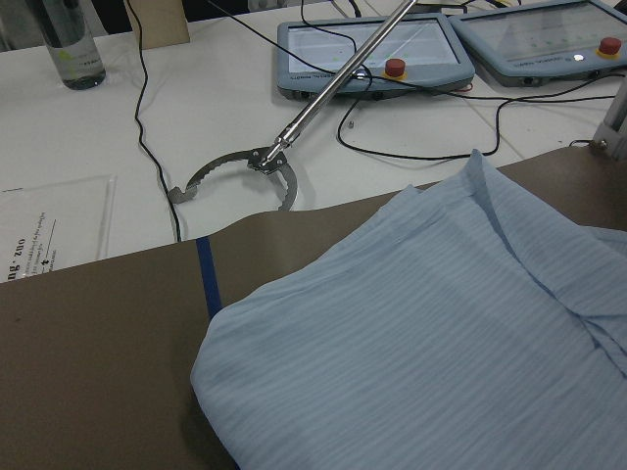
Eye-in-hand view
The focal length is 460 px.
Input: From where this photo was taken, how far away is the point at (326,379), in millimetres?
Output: roughly 281 mm
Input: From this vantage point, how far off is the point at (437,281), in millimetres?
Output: roughly 329 mm
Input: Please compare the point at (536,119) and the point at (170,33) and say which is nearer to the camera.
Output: the point at (536,119)
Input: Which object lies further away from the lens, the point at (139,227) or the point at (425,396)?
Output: the point at (139,227)
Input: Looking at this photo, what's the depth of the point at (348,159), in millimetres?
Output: roughly 596 mm
